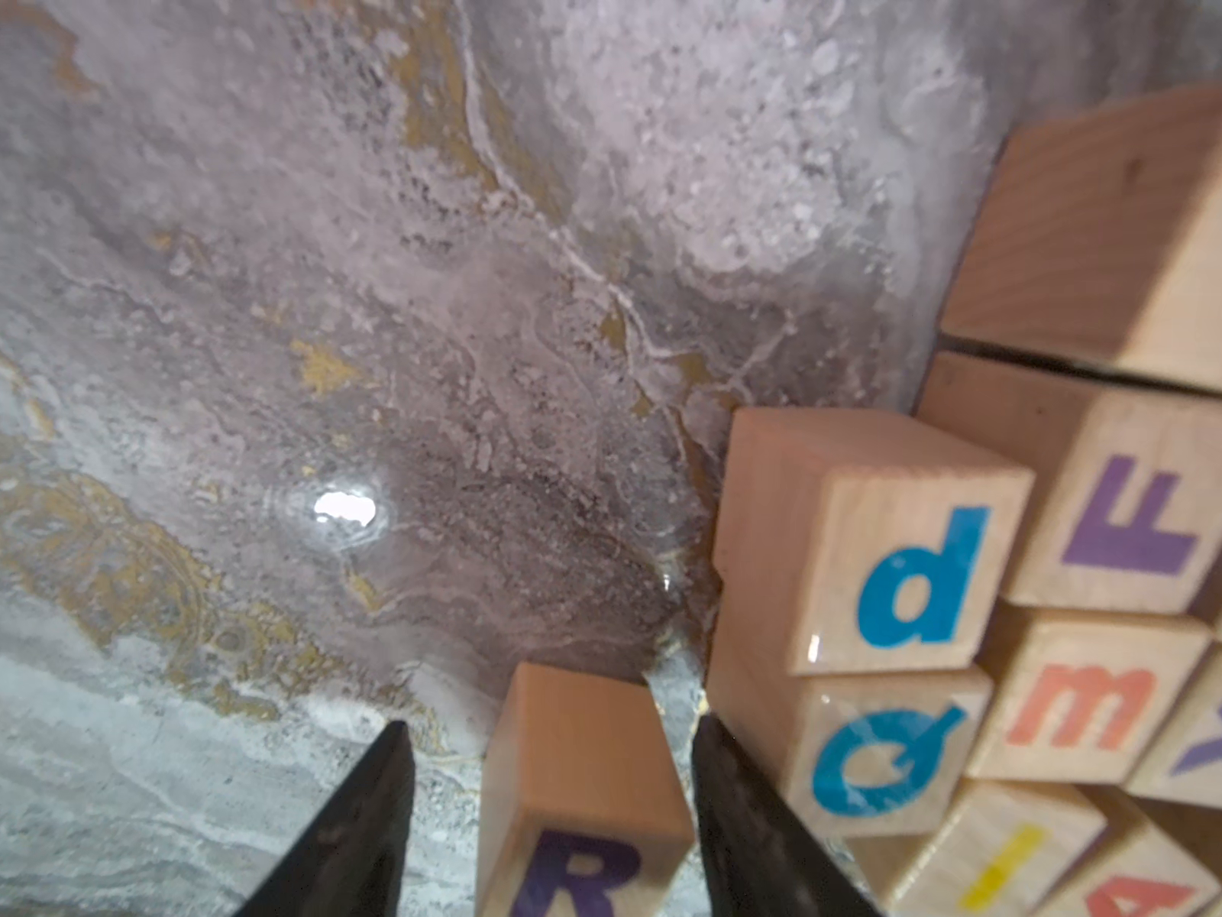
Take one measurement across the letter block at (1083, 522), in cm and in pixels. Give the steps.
Actual size ~ 3.0 cm
Edges: (1069, 607), (1107, 383)
Size in the image = sqrt((1107 - 1069)**2 + (607 - 383)**2) = 227 px
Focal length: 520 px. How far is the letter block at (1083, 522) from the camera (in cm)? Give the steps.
Depth = focal length * actual size / size in the image = 520 * 3.0 / 227 = 6.9 cm
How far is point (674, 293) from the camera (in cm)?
8.3
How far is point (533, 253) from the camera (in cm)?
7.9
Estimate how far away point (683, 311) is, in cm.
8.4
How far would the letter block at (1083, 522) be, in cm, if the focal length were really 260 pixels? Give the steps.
Depth = focal length * actual size / size in the image = 260 * 3.0 / 227 = 3.4 cm
